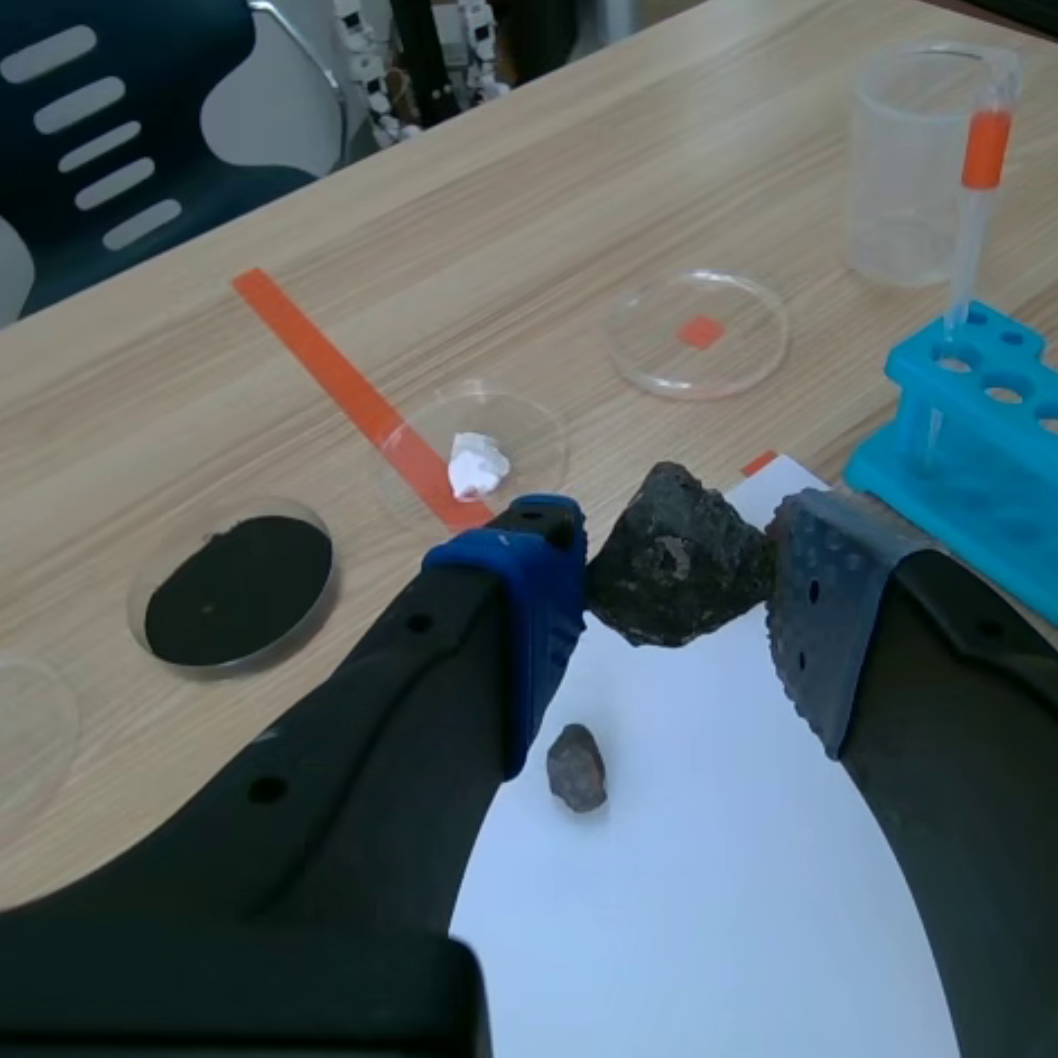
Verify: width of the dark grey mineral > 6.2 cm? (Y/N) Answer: N
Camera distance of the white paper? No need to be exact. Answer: 27 cm
